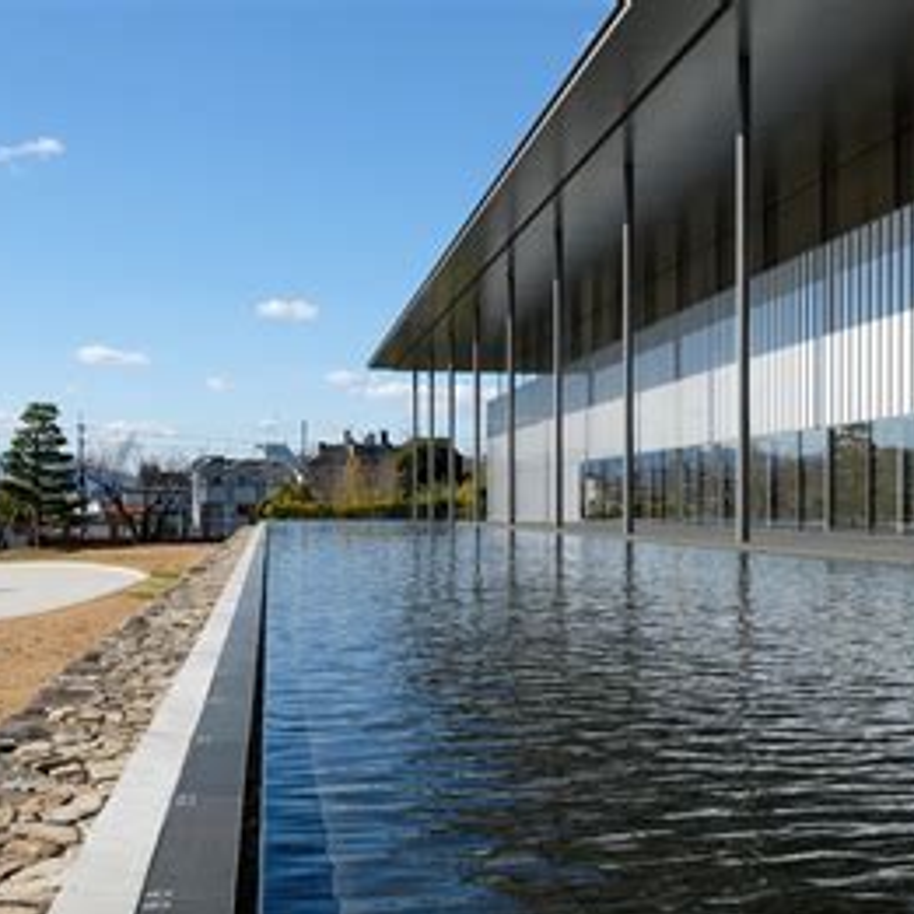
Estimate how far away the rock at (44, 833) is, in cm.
384.7
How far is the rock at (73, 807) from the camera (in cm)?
412.7
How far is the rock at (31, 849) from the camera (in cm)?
366.8
